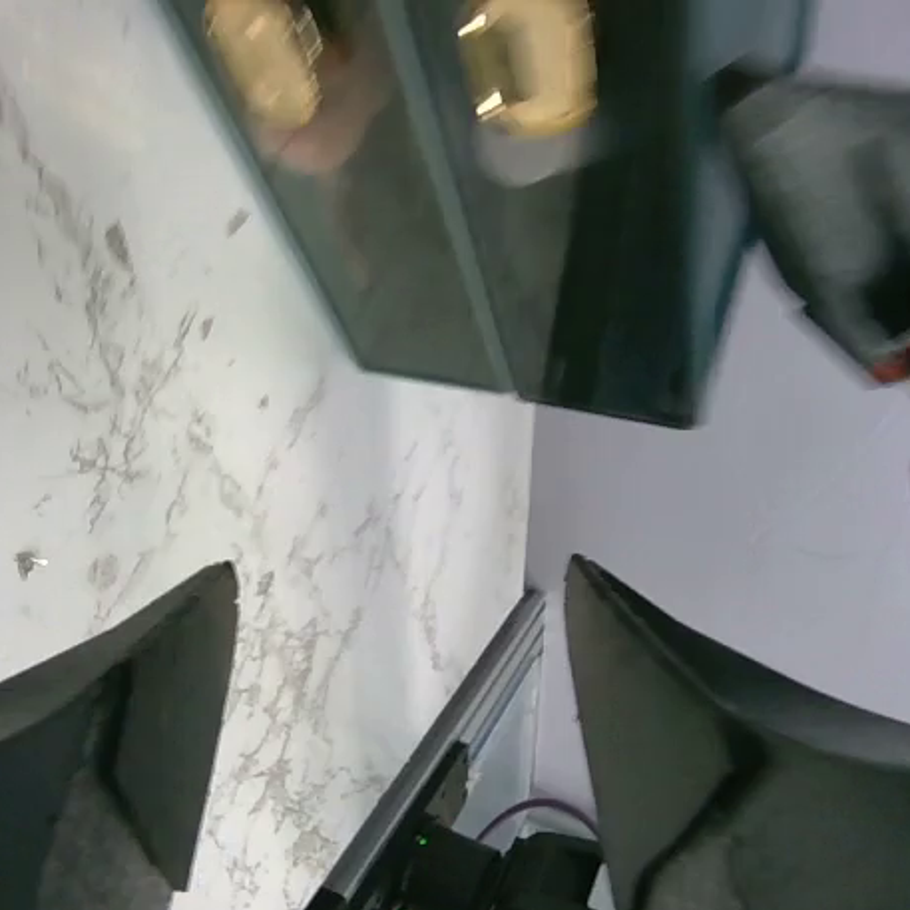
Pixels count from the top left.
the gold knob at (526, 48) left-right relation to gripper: right
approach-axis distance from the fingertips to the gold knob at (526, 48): 4.3 in
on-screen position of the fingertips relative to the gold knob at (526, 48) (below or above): below
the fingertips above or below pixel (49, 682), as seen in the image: above
